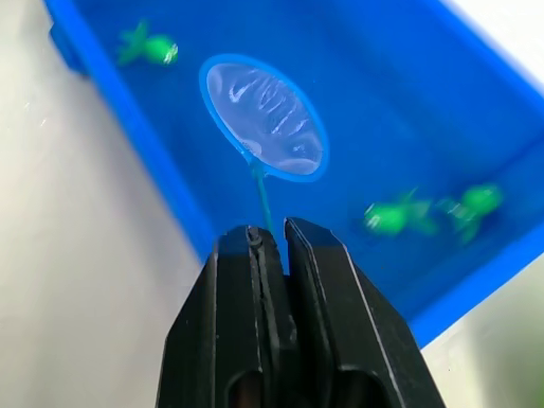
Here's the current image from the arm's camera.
**What is the depth value of the spot at (x=339, y=306)? Tell me briefly.**
Around 6.3 cm.

**Say which is more distant from the camera: the spot at (x=191, y=330) or the spot at (x=526, y=101). Tell me briefly.**
The spot at (x=526, y=101) is further.

**In terms of distance to the camera, which is greater: the spot at (x=253, y=278) or the spot at (x=501, y=262)? Tell me briefly.**
The spot at (x=501, y=262) is the farther one.

**More than 3 cm between the camera and the spot at (x=301, y=306)? (yes/no)**
yes

**What distance separates the spot at (x=526, y=101) from the spot at (x=301, y=306)? Tell me briefly.**
roughly 20.7 cm

**Looking at this photo, what's the depth of the spot at (x=315, y=236)? Tell me briefly.**
It's 7.8 cm away.

